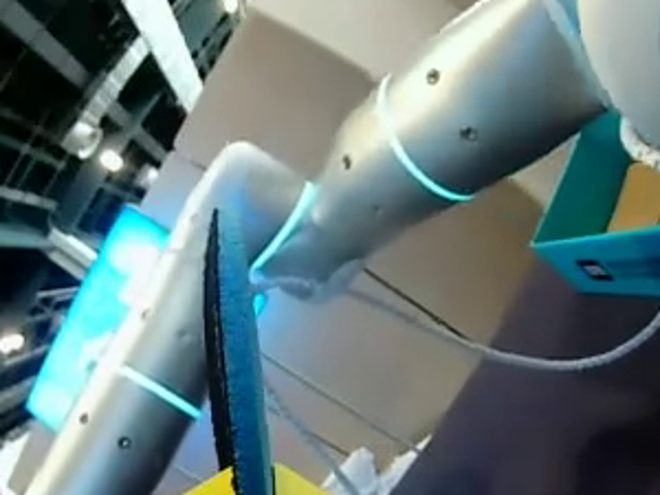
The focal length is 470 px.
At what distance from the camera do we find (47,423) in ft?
5.30

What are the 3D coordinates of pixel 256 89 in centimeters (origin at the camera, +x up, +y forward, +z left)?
(64.1, 177.5, 27.8)

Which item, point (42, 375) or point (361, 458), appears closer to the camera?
point (42, 375)

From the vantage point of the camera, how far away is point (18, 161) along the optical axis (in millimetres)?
7025

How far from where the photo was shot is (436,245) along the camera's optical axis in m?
1.93

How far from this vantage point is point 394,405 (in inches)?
81.73

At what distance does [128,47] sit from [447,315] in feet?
24.92

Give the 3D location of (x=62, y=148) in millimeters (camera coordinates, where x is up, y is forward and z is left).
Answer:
(2077, 7848, 5115)

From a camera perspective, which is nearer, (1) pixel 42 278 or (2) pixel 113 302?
(2) pixel 113 302

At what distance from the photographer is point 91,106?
7.36 m

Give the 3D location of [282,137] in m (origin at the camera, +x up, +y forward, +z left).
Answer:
(0.448, 1.841, 0.183)

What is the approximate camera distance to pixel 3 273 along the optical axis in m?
7.57

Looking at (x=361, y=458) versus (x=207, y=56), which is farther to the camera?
(x=207, y=56)

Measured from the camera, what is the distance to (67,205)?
8.03 meters

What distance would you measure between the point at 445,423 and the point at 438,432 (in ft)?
0.08

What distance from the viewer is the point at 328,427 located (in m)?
2.07

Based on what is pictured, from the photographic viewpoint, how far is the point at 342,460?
209.1 centimetres

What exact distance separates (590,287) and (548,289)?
16.0 cm

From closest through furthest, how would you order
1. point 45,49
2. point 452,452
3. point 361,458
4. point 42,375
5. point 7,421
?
1. point 452,452
2. point 42,375
3. point 361,458
4. point 45,49
5. point 7,421

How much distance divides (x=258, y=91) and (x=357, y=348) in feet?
3.87

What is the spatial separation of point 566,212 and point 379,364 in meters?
1.44

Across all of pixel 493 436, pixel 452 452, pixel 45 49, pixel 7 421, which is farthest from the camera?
pixel 7 421

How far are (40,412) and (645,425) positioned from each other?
206.5cm
